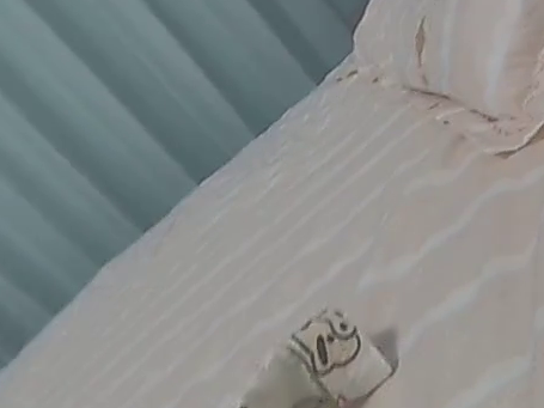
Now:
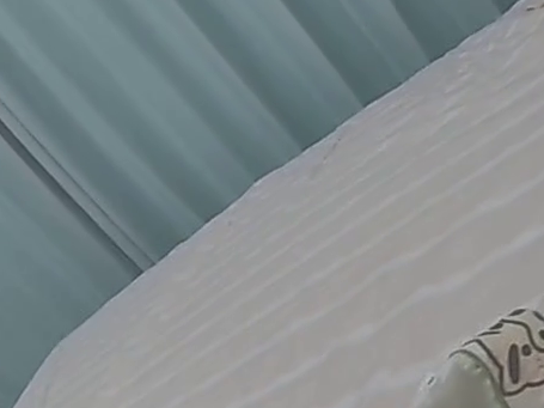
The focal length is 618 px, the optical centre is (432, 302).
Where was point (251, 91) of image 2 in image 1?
[87, 181]
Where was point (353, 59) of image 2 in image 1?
[182, 141]
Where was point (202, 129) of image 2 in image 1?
[42, 223]
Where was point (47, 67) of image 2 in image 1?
out of view
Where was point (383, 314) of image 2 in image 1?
[226, 352]
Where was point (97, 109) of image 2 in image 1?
out of view
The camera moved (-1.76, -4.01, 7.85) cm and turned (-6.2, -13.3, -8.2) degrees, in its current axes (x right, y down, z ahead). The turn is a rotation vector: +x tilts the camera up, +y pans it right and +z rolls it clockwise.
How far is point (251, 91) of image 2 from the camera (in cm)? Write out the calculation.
Same point in image 1: (87, 181)
Lens distortion: too large to triangulate
Estimated depth ≈ 150.9 cm
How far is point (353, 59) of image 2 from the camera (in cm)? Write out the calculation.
Same point in image 1: (182, 141)
Lens distortion: too large to triangulate
Estimated depth ≈ 147.1 cm
